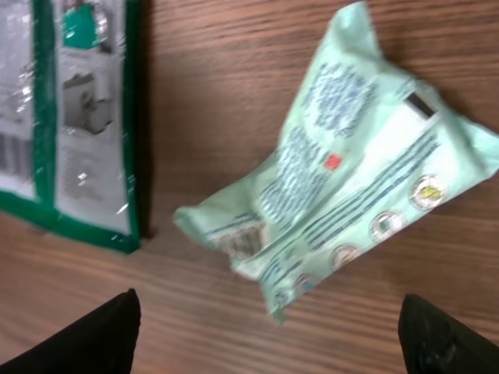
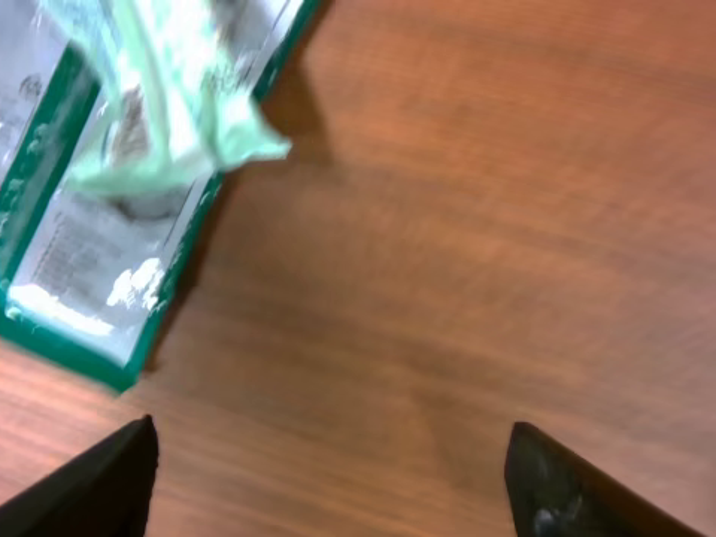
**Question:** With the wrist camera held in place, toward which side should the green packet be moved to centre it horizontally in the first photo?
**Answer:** left

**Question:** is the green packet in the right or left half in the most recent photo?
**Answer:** left

